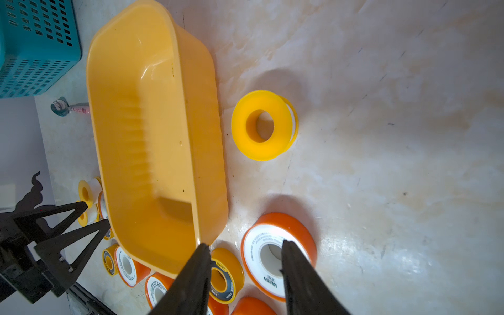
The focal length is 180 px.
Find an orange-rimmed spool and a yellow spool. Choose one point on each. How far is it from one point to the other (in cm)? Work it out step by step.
Orange-rimmed spool: at (275, 227), depth ≈ 16.5 cm
Yellow spool: at (260, 102), depth ≈ 15.4 cm
Difference in the image plane ≈ 10.7 cm
Depth difference = 16.5 − 15.4 = 1.1 cm
Distance = √(difference in the image plane² + depth difference²) = √(10.7² + 1.1²) = 10.8 cm
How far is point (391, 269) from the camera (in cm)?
14.4
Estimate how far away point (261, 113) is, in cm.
17.1
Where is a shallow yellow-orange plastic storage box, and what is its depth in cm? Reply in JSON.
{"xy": [151, 71], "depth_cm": 25.1}
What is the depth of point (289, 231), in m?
0.160
